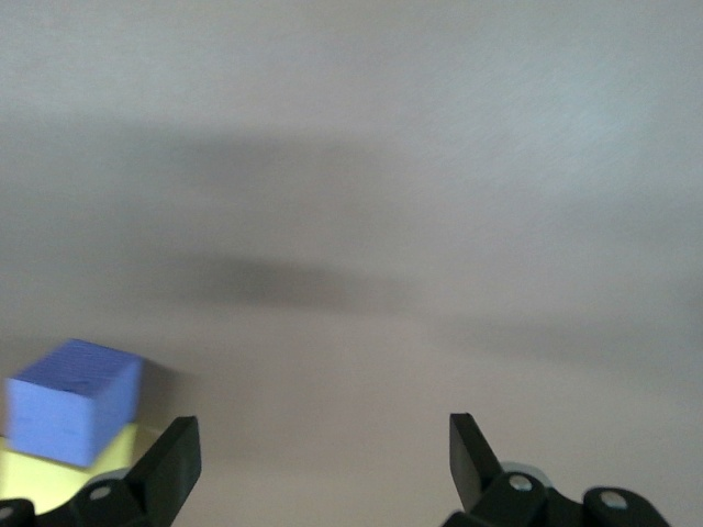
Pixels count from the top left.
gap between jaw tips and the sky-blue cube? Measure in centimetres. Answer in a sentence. That's about 23.5 centimeters.
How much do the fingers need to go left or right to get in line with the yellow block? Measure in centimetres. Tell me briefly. Something like 22.0 centimeters to the left.
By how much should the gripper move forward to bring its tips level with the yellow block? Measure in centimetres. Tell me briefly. About 14.5 centimeters, forward only.
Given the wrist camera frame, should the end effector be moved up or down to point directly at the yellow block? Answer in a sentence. The gripper should go down.
